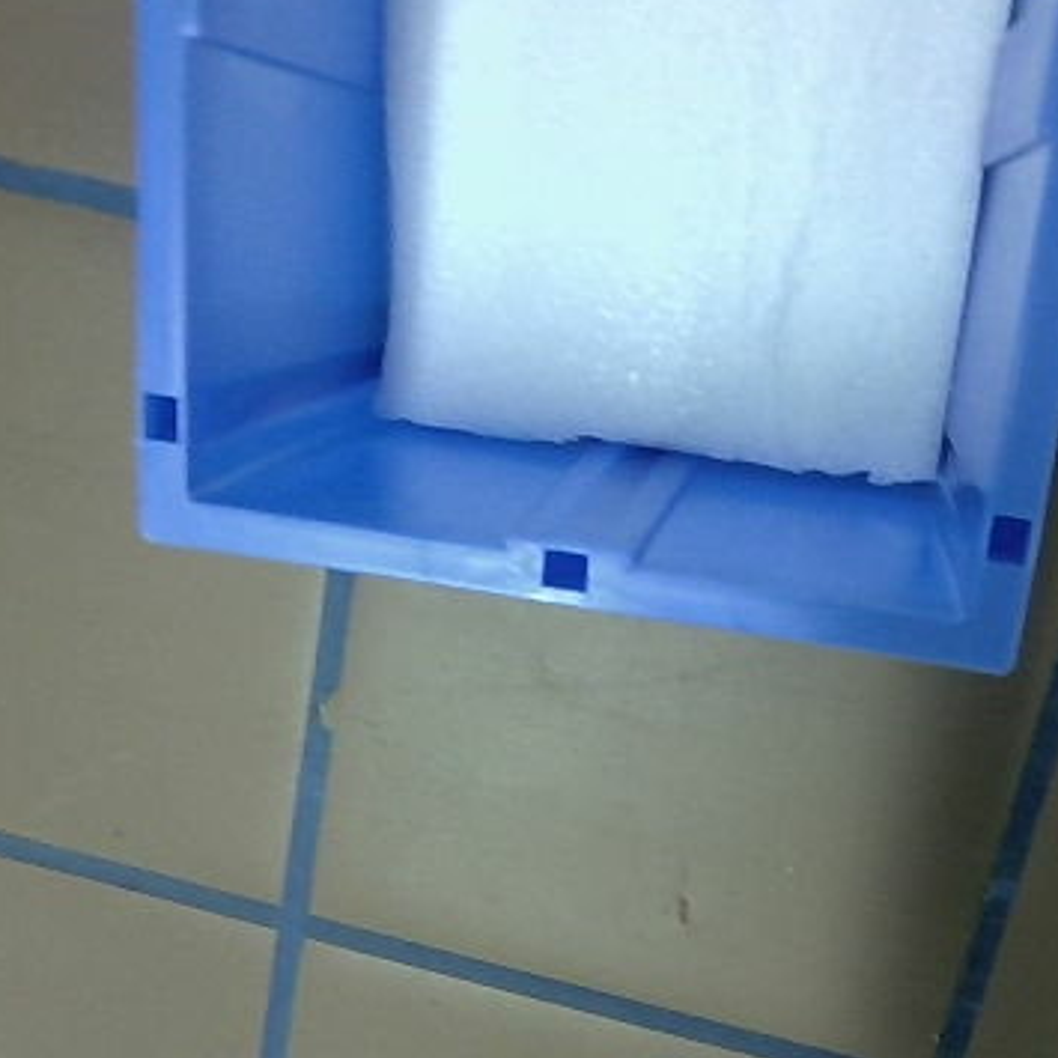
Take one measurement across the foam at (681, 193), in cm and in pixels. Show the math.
Physical size: about 16.5 cm
Edges: (394, 189), (975, 198)
Size in the image = sqrt((975 - 394)^2 + (198 - 189)^2) = 581 px
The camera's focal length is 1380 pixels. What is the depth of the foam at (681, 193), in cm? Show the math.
Distance = focal length * physical size / size in the image = 1380 * 16.5 / 581 = 39.2 cm
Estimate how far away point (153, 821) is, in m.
0.511
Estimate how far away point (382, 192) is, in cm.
40.0
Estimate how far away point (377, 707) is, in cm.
48.4
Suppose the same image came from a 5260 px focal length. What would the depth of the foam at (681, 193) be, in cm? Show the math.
Distance = focal length * physical size / size in the image = 5260 * 16.5 / 581 = 149.4 cm
